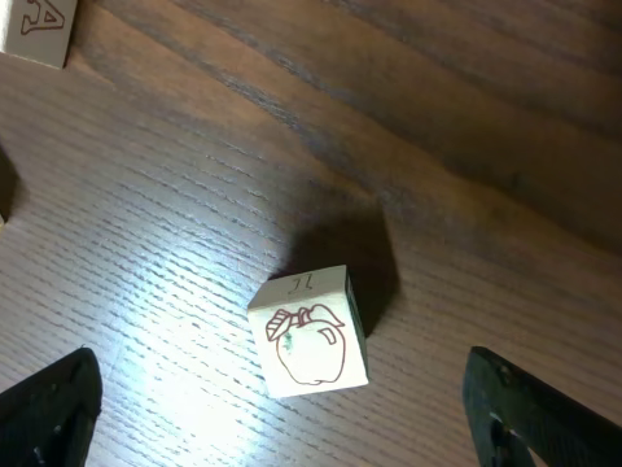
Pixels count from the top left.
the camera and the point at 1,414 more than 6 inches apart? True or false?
false
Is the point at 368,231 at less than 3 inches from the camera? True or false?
false
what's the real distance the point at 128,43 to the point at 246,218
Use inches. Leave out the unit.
2.9
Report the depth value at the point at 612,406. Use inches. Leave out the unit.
5.8
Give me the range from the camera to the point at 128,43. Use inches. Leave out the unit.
5.6
